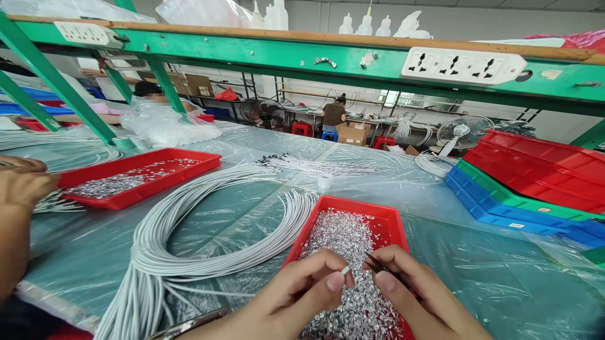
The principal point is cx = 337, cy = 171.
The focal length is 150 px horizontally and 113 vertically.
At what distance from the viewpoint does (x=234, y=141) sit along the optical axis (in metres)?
0.96

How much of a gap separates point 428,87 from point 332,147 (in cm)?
69.8

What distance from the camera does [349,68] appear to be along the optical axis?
11.65 inches

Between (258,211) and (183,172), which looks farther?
(183,172)

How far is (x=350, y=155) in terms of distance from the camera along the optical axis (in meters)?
0.97

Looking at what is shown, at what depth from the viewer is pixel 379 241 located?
399 millimetres

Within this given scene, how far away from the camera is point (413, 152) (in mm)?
1905

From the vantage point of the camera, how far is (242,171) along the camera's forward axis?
623mm

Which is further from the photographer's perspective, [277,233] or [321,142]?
[321,142]

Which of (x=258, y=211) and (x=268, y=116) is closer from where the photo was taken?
(x=258, y=211)

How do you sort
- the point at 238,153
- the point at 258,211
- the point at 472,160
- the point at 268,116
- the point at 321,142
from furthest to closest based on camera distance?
the point at 268,116, the point at 321,142, the point at 238,153, the point at 472,160, the point at 258,211

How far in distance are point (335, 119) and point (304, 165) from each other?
201.8 centimetres

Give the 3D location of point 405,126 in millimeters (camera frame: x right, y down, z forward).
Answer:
(1134, -1007, 2485)

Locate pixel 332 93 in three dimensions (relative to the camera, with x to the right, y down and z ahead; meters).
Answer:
(-0.111, -1.913, 2.724)

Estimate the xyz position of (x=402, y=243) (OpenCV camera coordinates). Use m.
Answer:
(0.151, 0.225, 0.349)

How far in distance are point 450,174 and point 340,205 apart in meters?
0.64

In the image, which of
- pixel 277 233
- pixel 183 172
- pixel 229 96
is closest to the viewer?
pixel 277 233

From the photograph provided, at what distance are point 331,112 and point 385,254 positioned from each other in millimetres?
2601

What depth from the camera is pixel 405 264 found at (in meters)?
0.14

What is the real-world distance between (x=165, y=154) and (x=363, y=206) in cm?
94.3

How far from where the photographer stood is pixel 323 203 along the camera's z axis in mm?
489

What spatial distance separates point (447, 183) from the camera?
74.8 centimetres

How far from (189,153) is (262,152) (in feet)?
1.03
